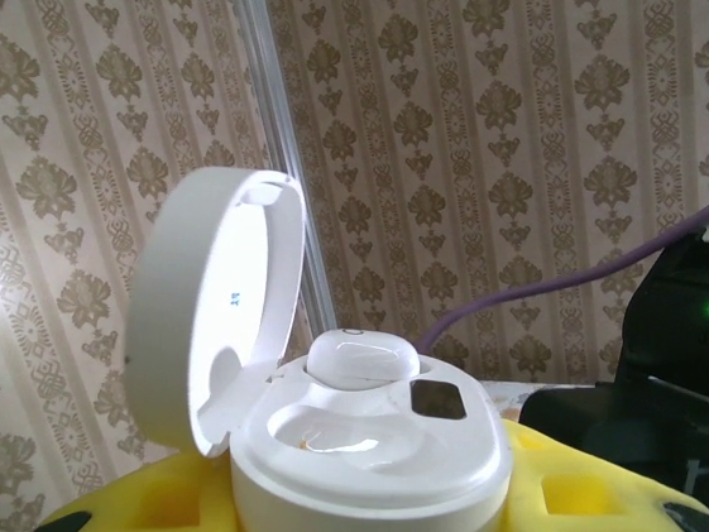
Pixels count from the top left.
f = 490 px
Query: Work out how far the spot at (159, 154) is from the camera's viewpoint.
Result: Roughly 71.6 cm.
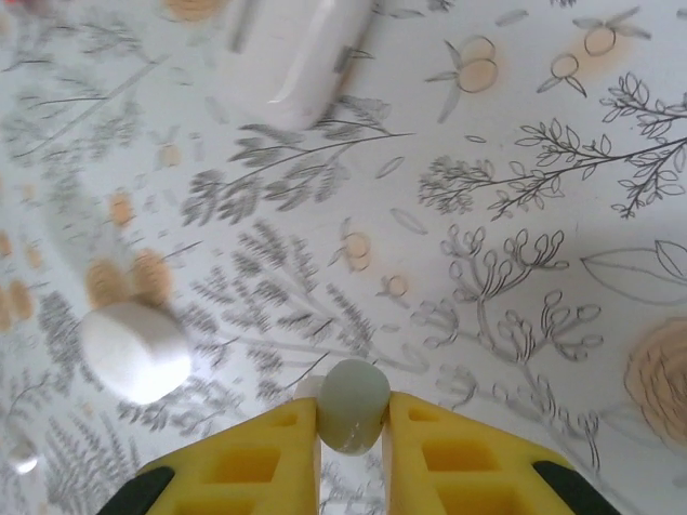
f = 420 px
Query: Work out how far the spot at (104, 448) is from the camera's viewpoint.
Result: Roughly 27.2 cm.
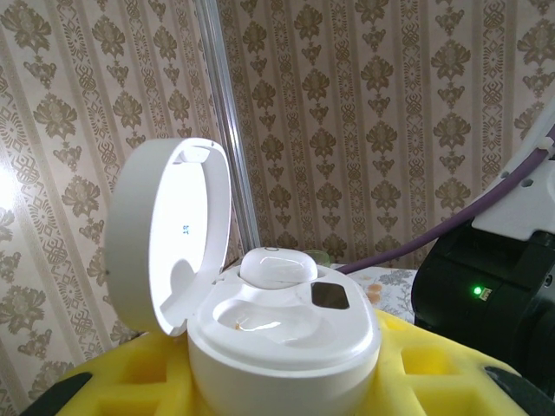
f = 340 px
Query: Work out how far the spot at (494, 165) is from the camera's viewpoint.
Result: Roughly 66.8 cm.
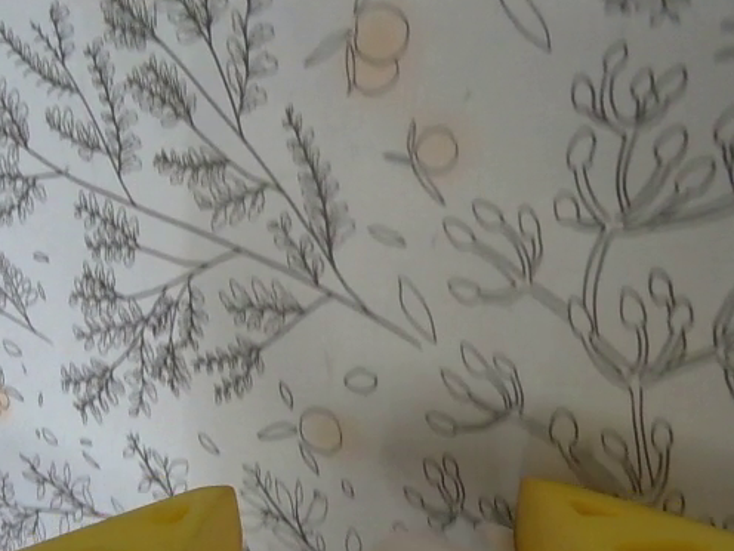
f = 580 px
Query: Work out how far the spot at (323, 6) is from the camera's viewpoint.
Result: Roughly 9.5 cm.
